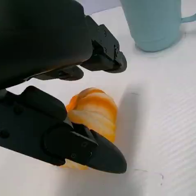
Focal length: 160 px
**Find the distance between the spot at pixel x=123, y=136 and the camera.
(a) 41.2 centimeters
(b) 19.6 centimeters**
b

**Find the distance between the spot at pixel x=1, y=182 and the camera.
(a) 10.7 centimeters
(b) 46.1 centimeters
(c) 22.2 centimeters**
c

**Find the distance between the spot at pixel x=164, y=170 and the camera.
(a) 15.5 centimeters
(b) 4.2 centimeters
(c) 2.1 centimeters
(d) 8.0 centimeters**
a

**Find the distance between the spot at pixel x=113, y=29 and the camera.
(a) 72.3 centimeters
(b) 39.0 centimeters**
b

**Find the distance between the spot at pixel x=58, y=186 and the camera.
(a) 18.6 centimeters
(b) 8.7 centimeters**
a

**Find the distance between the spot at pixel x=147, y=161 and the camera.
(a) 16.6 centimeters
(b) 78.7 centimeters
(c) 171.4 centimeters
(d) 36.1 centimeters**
a

